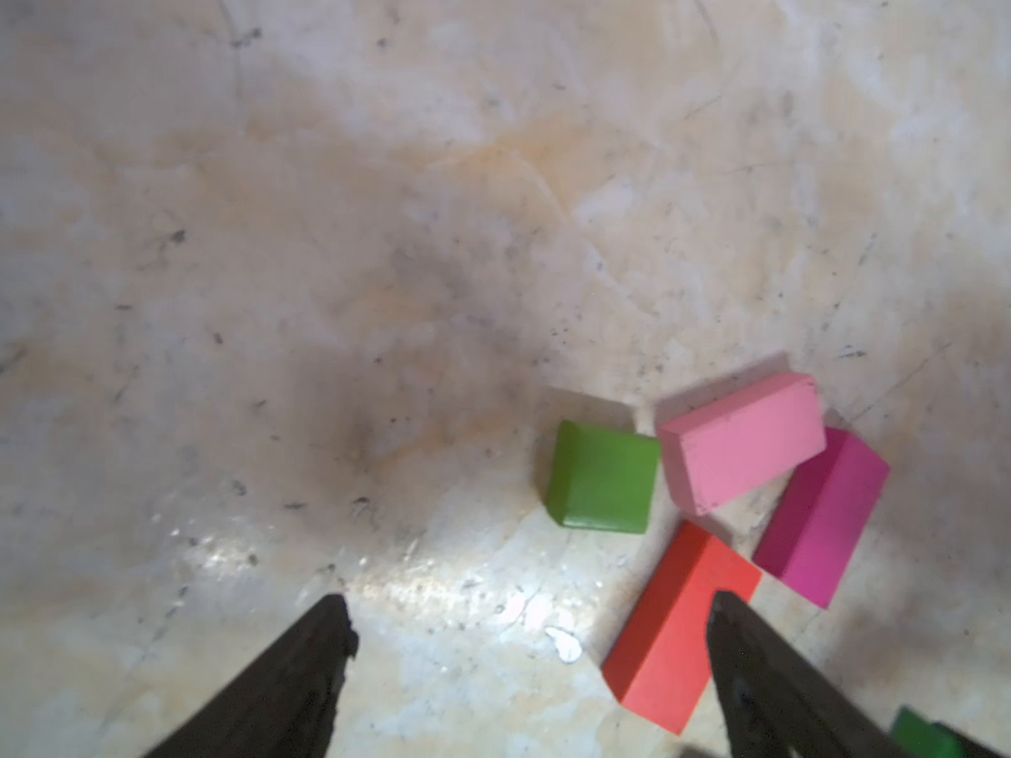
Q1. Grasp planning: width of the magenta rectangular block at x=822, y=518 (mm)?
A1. 33 millimetres.

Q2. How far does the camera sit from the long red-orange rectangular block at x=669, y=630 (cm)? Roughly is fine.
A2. 14 centimetres.

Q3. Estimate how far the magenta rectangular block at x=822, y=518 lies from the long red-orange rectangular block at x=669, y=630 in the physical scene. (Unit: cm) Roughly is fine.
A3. 7 centimetres.

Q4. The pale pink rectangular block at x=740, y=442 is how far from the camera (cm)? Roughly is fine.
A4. 15 centimetres.

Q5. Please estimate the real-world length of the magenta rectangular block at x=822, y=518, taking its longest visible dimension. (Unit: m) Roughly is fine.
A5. 0.06 metres.

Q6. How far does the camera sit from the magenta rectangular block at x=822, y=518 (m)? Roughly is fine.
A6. 0.16 metres.

